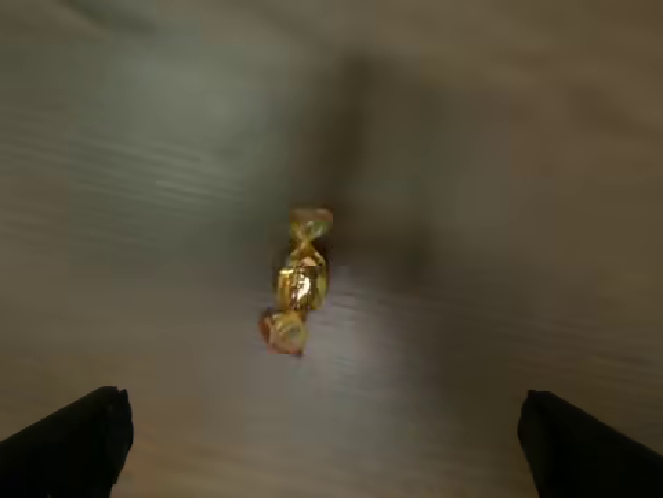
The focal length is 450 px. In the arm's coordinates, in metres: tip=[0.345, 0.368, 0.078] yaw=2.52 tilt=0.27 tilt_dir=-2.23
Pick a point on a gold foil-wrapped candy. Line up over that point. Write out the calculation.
Gold foil-wrapped candy: at (293, 281)
Going straight down, the gripper lands at: (331, 288)
Offset right in the image ≈ -0.015 m
Offset up in the image ≈ 0.004 m
Image right, in the arm's axes = (cos(yaw), sin(yaw)) = (cos(2.52), sin(2.52)) = (-0.813, 0.582)
Image up, in the arm's axes = (-sin(yaw), cos(yaw)) = (-0.582, -0.813)
Move = offset right * image right + offset up * image up = -0.015 * (-0.813, 0.582) + 0.004 * (-0.582, -0.813) = (0.010, -0.012) m
Goal = tip + move = (0.345, 0.368) + (0.010, -0.012) = (0.355, 0.356) m
Distance to move = sqrt(0.010^2 + (-0.012)^2) = 0.016 m
Lined up before moving (within 0.02 m)? 0.016 < 0.02, so yes
